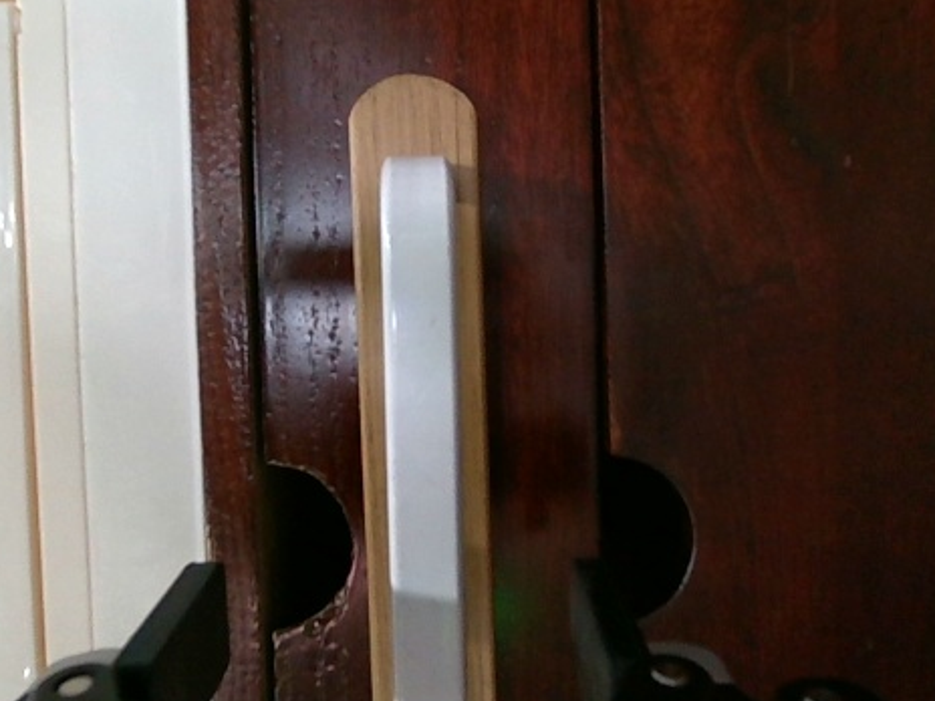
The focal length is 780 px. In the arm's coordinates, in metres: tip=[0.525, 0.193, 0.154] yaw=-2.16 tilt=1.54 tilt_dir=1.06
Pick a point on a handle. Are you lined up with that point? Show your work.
Handle: pixel (424, 470)
Where the gripper would land if lowered vertically: (466, 546)
Offset right in the picture ≈ 0.006 m (measured in the arm's xy plane; from this camera angle, the point appears left of the landing spot)
Offset up in the picture ≈ 0.021 m
Picture right, in the arm's axes = (cos(yaw), sin(yaw)) = (cos(-2.16), sin(-2.16)) = (-0.556, -0.831)
Picture up, in the arm's axes = (-sin(yaw), cos(yaw)) = (0.831, -0.556)
Move = offset right × picture right + offset up × picture up = 0.006 × (-0.556, -0.831) + 0.021 × (0.831, -0.556) = (0.014, -0.017) m
Target = tip + move = (0.525, 0.193) + (0.014, -0.017) = (0.539, 0.176) m
Length of the move = √(0.014² + (-0.017)²) = 0.022 m
Lined up (within 0.02 m)? 0.022 ≥ 0.02, so no
